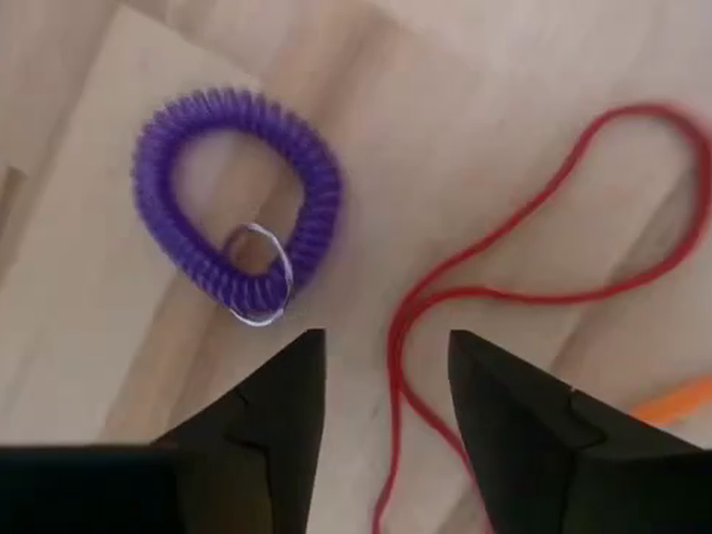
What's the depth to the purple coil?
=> about 11.3 centimetres
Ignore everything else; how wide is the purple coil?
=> about 5.4 centimetres
